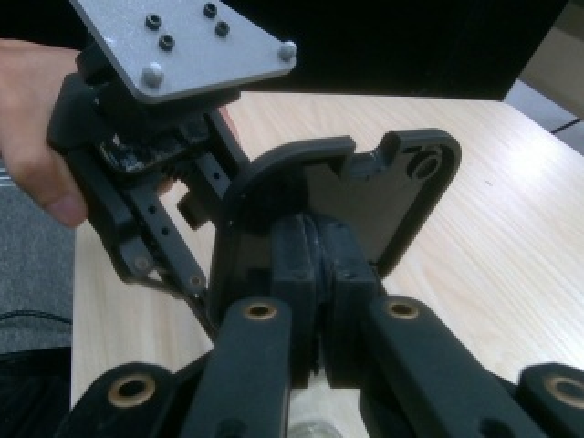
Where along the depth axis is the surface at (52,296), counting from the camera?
Its depth is about 907 mm.
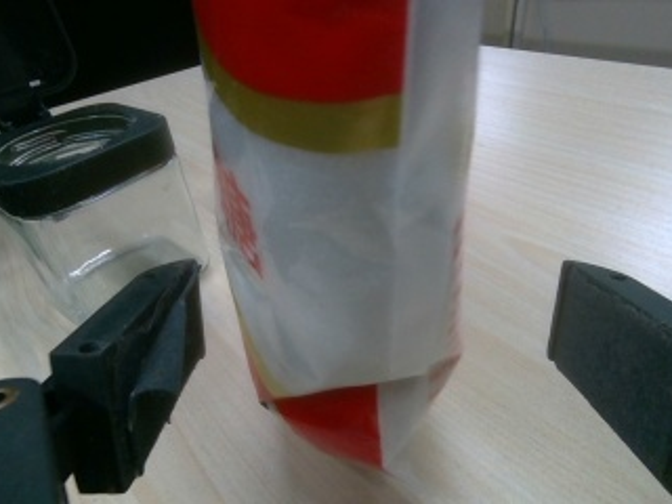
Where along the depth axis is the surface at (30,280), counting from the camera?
Its depth is about 257 mm.
